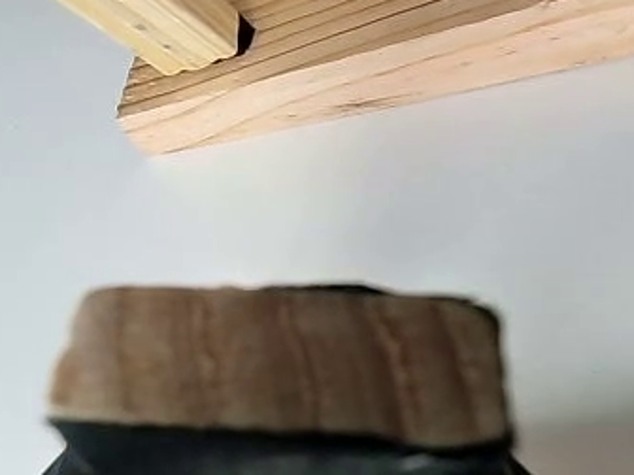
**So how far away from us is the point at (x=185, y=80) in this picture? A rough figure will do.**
about 25cm

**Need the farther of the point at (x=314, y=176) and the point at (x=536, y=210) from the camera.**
the point at (x=314, y=176)

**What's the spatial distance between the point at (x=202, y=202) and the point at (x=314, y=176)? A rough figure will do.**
about 5cm

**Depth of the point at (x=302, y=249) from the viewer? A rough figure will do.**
about 21cm

